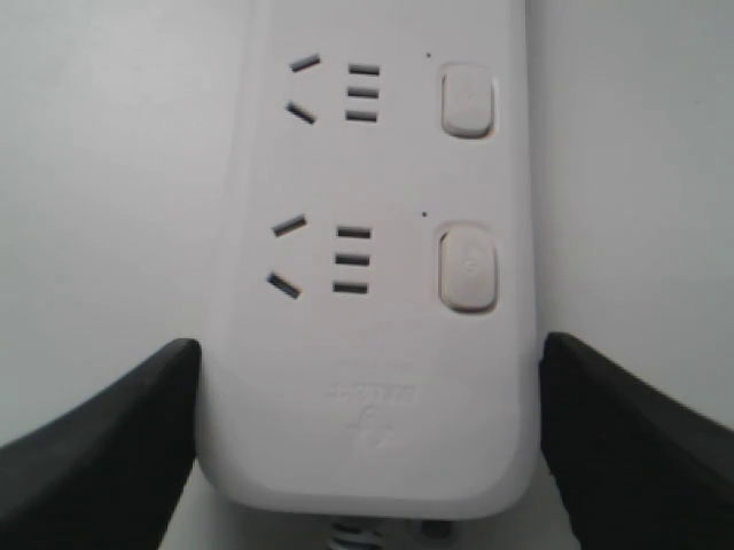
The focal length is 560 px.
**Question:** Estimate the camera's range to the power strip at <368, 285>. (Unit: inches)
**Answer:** The depth is 4.5in.

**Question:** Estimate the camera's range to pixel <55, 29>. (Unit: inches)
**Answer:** The depth is 6.4in.

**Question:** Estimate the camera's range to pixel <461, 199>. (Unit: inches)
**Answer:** The depth is 4.9in.

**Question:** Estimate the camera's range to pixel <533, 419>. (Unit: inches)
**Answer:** The depth is 4.4in.

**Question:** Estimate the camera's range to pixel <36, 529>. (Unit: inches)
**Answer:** The depth is 2.5in.

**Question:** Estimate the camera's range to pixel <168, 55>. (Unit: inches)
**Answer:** The depth is 6.4in.

